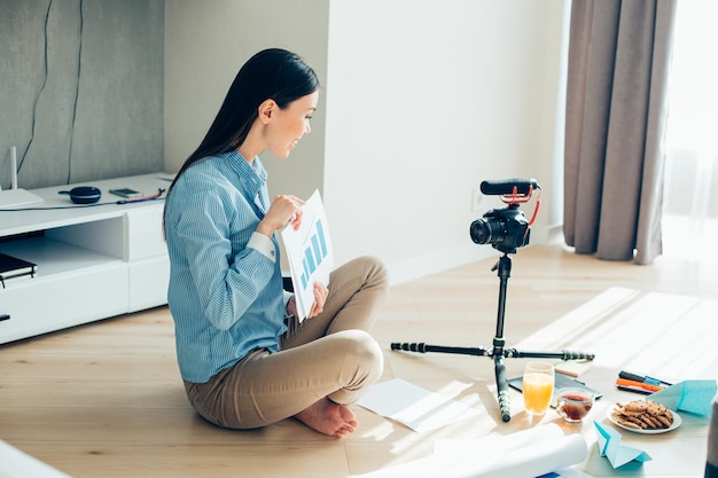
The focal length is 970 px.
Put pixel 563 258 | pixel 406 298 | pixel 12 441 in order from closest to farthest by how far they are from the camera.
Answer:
pixel 12 441 → pixel 406 298 → pixel 563 258

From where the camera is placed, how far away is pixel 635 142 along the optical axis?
3.90 meters

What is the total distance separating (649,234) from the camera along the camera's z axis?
393 centimetres

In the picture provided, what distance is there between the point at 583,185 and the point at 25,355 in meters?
2.35

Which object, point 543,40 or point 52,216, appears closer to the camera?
point 52,216

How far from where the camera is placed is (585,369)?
8.96ft

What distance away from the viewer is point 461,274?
3.74m

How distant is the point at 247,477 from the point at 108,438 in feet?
1.21

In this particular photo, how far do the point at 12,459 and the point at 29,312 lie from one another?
177cm

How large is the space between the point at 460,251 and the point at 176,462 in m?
1.99

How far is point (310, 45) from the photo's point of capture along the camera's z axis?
124 inches

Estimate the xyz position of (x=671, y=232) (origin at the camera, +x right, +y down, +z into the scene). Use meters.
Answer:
(1.31, -0.03, 4.07)

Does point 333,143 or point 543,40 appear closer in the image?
point 333,143

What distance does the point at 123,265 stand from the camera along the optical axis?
3000 mm

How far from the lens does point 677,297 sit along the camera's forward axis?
11.5 ft

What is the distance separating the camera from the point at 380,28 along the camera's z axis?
3289 millimetres

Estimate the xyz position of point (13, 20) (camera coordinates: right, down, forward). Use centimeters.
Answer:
(-107, -68, 301)

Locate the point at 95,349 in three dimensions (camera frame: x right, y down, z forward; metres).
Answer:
(-0.76, 0.32, 2.79)

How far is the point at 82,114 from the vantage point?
3283mm

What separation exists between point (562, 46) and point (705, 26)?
1.90 ft

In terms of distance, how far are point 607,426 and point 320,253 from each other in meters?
0.77

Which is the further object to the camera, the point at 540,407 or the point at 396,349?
the point at 396,349

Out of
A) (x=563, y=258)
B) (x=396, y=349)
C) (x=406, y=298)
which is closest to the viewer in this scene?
(x=396, y=349)
